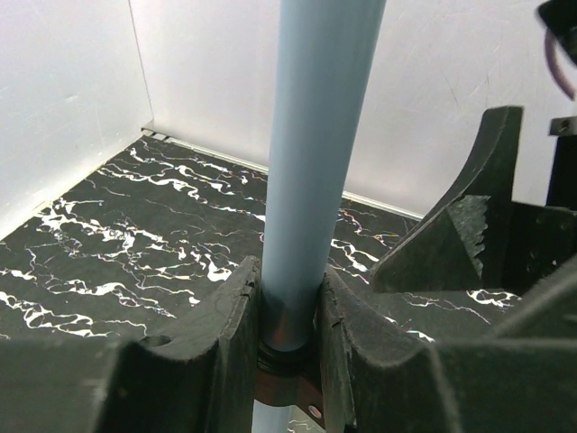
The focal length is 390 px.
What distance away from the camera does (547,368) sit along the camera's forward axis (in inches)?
1.22

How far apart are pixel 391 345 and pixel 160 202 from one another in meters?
0.58

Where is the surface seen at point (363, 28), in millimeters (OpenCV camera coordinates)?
(14, -35, 72)

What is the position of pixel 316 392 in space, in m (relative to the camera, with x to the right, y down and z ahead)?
(0.009, 0.056, 0.123)

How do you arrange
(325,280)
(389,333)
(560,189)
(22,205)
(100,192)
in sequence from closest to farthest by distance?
(389,333)
(325,280)
(560,189)
(22,205)
(100,192)

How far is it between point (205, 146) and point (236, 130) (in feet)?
0.29

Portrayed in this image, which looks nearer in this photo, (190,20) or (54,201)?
(54,201)

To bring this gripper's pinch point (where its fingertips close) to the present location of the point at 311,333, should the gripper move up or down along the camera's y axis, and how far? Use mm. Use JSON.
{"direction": "down", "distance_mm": 18}

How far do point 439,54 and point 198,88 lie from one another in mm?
406

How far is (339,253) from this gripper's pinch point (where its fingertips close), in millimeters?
423

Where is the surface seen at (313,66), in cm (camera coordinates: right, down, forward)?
(0.5, -2.8, 7.4)

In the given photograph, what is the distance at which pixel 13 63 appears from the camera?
1.644 feet

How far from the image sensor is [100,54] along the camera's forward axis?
0.62 m

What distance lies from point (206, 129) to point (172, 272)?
1.112 ft

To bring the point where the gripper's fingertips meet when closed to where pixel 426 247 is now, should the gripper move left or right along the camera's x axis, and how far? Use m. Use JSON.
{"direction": "right", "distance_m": 0.070}

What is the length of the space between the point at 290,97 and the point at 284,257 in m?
0.04

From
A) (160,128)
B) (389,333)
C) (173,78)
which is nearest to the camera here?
(389,333)

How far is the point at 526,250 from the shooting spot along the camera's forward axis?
0.20 metres

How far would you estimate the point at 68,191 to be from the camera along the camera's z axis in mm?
605

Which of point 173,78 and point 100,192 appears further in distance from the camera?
point 173,78

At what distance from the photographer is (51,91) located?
0.56 m

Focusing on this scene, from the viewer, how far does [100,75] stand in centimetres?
63.5

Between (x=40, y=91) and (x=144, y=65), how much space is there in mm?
214

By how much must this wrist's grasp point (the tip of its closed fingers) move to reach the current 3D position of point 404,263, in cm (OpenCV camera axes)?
(5.9, 0.5, 4.7)

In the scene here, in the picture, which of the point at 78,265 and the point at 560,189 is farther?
the point at 78,265

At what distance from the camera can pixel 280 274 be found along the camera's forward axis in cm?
10.8

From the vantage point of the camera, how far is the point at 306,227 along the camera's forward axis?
0.10 metres
